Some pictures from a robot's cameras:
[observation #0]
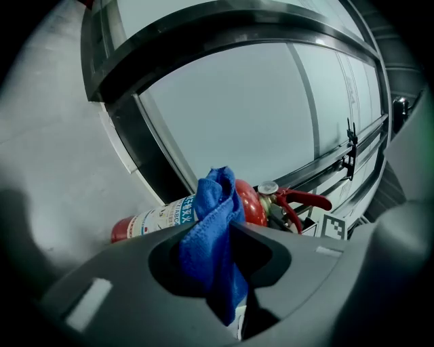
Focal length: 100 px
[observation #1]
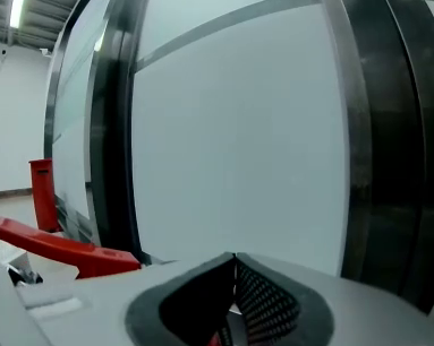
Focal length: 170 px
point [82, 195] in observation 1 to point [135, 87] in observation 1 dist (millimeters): 795
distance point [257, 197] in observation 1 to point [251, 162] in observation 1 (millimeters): 66
